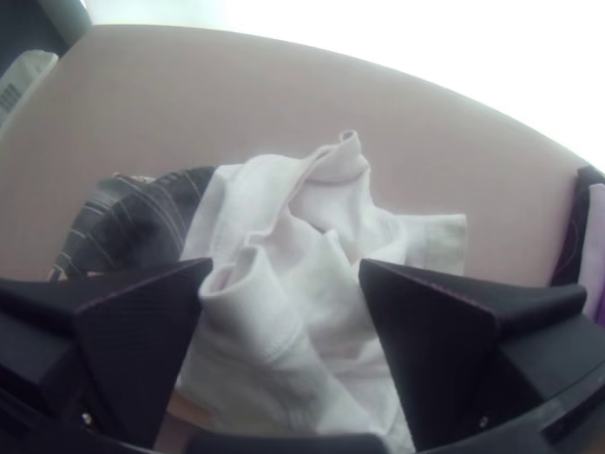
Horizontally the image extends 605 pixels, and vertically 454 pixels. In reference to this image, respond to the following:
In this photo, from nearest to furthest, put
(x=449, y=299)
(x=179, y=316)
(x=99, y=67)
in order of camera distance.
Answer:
(x=449, y=299), (x=179, y=316), (x=99, y=67)

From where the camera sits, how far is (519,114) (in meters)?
0.250

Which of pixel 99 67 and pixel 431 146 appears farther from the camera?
pixel 99 67

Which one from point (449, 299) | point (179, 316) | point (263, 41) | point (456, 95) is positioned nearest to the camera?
point (449, 299)

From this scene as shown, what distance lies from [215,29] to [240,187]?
318 mm

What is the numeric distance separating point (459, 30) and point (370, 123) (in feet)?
0.661

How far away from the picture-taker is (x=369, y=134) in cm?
25.6

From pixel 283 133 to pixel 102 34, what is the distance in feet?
1.651

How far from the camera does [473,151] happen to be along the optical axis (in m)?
0.240

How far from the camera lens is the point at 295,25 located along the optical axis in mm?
326

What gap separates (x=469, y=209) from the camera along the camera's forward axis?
0.223 metres

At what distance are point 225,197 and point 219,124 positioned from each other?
5.49 inches

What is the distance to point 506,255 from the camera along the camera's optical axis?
0.206 m

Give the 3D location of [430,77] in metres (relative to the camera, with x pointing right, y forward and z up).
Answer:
(0.143, 0.274, 0.158)

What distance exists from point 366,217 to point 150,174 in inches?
8.25

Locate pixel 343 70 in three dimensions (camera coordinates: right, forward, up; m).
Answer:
(0.046, 0.286, 0.166)

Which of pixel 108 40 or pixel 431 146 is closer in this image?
pixel 431 146

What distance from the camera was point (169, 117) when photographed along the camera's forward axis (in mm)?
288

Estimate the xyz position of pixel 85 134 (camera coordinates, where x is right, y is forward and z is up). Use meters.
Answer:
(-0.284, 0.300, 0.111)

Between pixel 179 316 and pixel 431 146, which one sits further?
pixel 431 146

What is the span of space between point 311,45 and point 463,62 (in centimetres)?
18.9

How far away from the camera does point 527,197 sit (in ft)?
0.718

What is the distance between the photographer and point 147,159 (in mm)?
271
